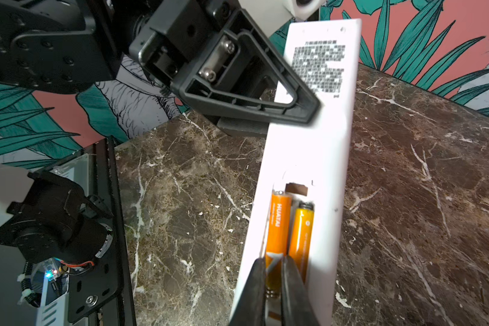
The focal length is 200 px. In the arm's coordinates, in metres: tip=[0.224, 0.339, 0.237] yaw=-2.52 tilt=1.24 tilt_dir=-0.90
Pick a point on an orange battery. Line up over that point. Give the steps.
Orange battery: at (281, 201)
Going straight down, the gripper lands at: (269, 268)
Error right in the picture ≈ 0.008 m
Error up in the picture ≈ 0.023 m
Picture right, in the arm's axes = (cos(yaw), sin(yaw)) = (cos(-2.52), sin(-2.52)) = (-0.813, -0.582)
Picture up, in the arm's axes = (-sin(yaw), cos(yaw)) = (0.582, -0.813)
Move = error right × picture right + error up × picture up = 0.008 × (-0.813, -0.582) + 0.023 × (0.582, -0.813) = (0.007, -0.023) m
New position = tip + move = (0.224, 0.339) + (0.007, -0.023) = (0.231, 0.316) m
Distance to move = √(0.007² + (-0.023)²) = 0.024 m
Lined up before the move (within 0.02 m)? 0.024 ≥ 0.02, so no
